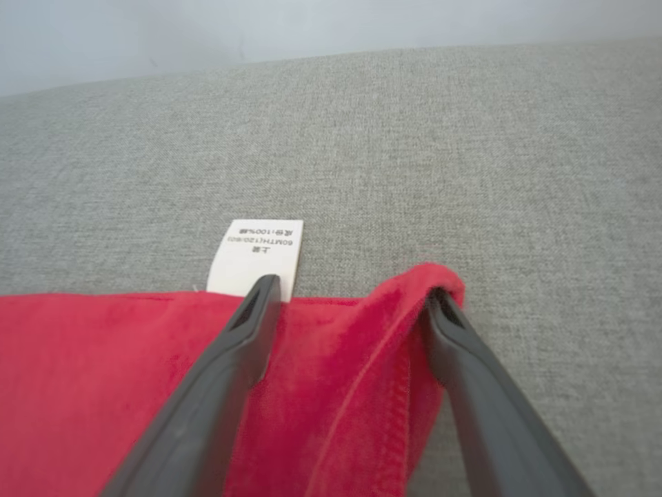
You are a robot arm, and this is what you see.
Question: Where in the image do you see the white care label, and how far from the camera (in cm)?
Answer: (255, 256), 12.1 centimeters

